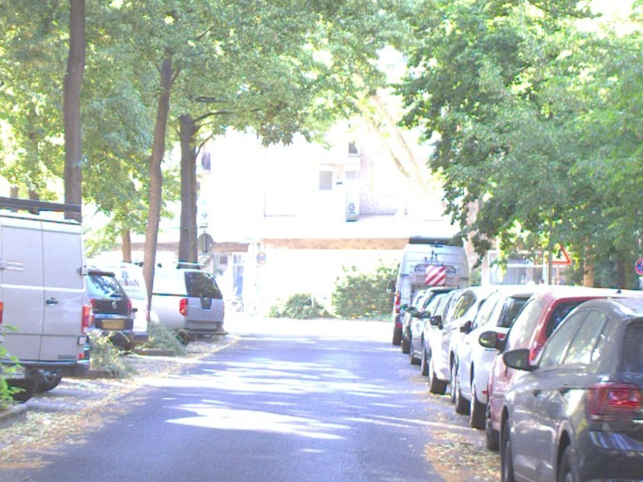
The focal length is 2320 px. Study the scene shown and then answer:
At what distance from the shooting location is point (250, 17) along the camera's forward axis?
4421 centimetres

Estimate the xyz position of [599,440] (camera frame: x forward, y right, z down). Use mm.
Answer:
(12803, 1528, 1090)

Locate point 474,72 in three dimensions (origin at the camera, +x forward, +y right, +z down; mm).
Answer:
(53847, 3527, -3866)

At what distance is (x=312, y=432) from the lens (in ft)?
73.0

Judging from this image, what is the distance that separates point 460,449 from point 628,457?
26.4 feet

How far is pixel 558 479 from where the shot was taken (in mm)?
14057

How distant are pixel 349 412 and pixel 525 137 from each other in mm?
21990

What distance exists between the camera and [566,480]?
44.2 ft

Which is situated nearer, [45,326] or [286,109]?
[45,326]

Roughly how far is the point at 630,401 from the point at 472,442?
28.4ft

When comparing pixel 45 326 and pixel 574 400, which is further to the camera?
pixel 45 326

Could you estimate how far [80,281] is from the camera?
25.6 m

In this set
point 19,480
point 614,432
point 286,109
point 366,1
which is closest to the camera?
point 614,432

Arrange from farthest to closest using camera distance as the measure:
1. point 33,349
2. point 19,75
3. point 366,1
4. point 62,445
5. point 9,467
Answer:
1. point 19,75
2. point 366,1
3. point 33,349
4. point 62,445
5. point 9,467

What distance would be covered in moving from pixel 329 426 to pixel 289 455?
3743 mm

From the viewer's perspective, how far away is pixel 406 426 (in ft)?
77.0

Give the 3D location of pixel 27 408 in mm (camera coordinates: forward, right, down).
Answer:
(22838, -2916, 1652)

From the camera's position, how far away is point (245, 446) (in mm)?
20484

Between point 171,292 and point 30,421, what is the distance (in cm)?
2400

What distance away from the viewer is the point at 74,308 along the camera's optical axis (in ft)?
84.1

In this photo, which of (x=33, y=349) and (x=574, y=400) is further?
(x=33, y=349)

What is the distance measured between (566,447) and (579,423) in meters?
0.64

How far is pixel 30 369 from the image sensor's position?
81.7ft
